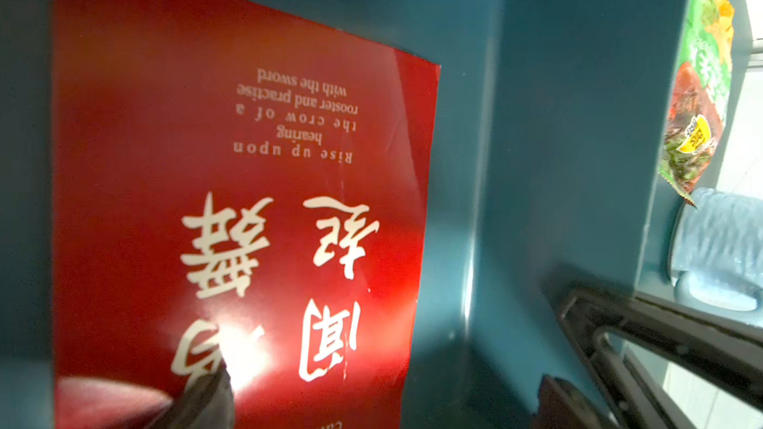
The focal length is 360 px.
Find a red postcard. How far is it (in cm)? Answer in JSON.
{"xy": [244, 127], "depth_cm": 8.7}
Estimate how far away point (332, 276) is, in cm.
10.9
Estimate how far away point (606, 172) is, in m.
0.115
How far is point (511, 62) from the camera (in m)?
0.133
